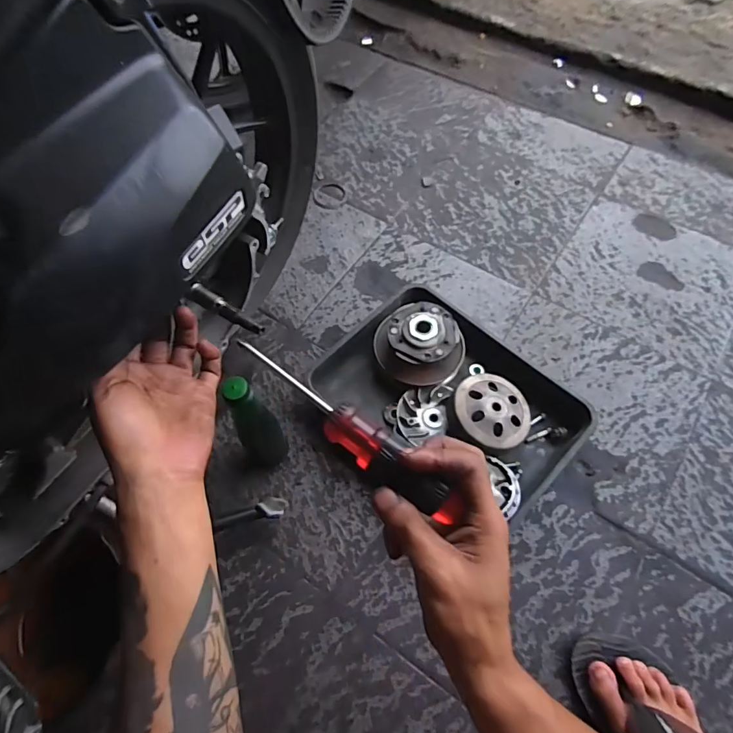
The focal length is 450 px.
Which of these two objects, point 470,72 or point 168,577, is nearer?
point 168,577

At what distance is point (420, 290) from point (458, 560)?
53.8cm

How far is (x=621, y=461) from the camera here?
2.169 ft

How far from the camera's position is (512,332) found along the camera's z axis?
0.758 meters

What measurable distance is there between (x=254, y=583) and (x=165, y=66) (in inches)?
21.80

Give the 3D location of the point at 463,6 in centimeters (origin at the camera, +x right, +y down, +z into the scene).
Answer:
(25.5, -97.2, 127.4)

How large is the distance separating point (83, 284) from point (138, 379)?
109 mm

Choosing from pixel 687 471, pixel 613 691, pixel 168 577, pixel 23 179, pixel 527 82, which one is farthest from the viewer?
pixel 527 82

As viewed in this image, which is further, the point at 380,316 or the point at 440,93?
the point at 440,93

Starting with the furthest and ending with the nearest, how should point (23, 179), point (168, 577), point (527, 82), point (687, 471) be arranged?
point (527, 82)
point (687, 471)
point (168, 577)
point (23, 179)

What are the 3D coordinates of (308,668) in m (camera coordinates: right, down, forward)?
(-0.072, 0.366, 0.522)

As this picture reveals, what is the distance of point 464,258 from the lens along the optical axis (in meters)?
0.835

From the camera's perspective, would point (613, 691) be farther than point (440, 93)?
No

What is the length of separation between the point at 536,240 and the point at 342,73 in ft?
2.046

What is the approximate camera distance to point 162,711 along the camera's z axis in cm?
23.7

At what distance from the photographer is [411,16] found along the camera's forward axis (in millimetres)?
1265

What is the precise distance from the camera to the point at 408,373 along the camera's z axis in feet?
2.247

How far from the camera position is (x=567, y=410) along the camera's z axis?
0.664m

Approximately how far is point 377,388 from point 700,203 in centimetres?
73.3

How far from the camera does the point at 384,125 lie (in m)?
1.003

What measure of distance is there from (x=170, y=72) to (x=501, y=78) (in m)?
1.116

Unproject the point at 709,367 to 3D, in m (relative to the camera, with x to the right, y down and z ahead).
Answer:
(0.529, 0.003, 0.735)

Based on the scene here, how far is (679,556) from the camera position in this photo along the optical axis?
0.601 m
